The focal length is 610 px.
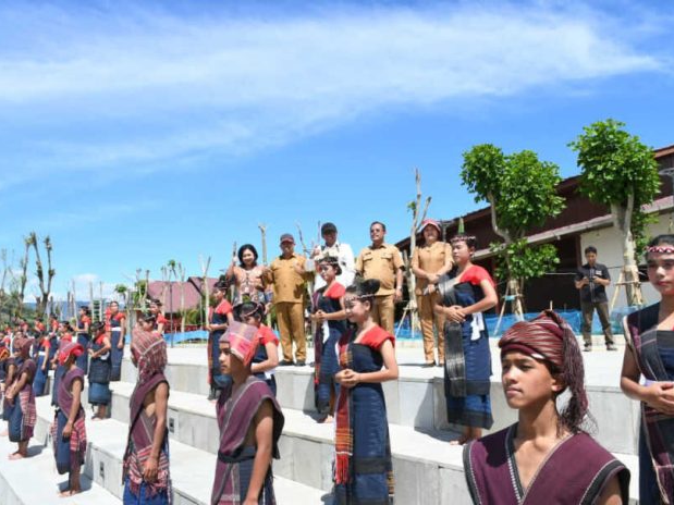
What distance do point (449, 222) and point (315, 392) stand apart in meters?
7.96

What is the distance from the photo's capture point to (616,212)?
51.2 feet

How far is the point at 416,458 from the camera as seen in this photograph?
4.29 meters

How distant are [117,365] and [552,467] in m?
12.5

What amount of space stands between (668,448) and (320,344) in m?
4.27

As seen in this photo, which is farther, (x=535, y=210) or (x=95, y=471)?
(x=535, y=210)

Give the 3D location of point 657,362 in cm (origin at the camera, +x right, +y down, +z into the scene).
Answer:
(130, 45, 245)

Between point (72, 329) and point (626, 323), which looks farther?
point (72, 329)

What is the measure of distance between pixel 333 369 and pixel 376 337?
81.4 inches

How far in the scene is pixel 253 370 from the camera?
5.09 m

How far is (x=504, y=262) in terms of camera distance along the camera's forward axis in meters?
20.4

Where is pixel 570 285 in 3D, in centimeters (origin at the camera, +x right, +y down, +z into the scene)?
(815, 116, 2114)

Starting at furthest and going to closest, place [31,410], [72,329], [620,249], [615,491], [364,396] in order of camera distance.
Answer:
[620,249]
[72,329]
[31,410]
[364,396]
[615,491]

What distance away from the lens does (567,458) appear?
1617mm

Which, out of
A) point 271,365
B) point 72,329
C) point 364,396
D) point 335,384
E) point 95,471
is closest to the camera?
point 364,396

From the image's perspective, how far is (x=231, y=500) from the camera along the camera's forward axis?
10.0ft

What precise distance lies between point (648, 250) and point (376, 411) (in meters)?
2.04

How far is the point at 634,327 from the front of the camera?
102 inches

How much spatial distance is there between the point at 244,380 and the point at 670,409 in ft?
6.42

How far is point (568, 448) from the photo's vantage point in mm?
1641

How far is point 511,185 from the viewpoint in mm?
18202

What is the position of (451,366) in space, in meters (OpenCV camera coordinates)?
(0.90, 0.90, 4.76)
